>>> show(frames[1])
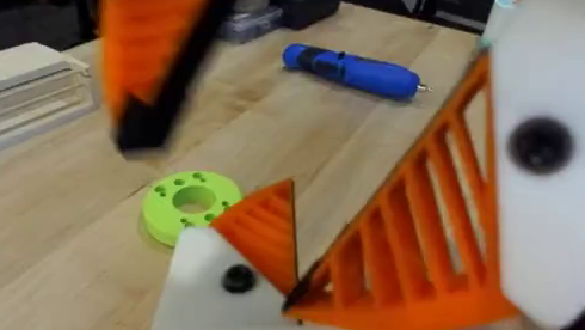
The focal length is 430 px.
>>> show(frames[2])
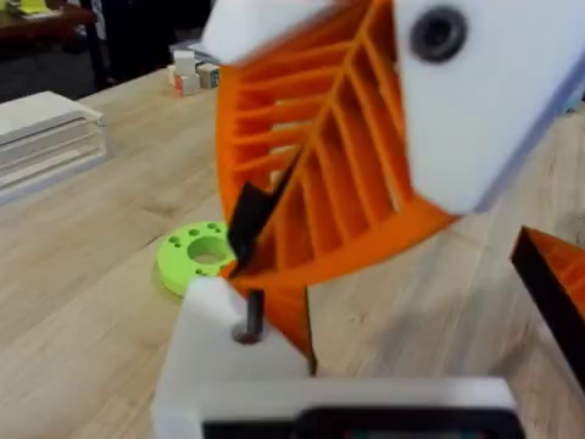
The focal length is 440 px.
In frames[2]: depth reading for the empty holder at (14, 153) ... 47.5 cm
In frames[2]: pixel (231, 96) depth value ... 14.0 cm
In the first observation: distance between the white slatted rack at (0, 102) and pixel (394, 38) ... 64.7 cm
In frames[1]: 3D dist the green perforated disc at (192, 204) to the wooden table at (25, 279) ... 14.3 cm
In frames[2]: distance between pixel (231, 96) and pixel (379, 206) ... 6.1 cm
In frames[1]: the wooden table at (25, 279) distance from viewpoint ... 33.0 cm
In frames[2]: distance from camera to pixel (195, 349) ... 10.4 cm
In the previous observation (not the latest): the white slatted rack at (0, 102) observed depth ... 46.2 cm
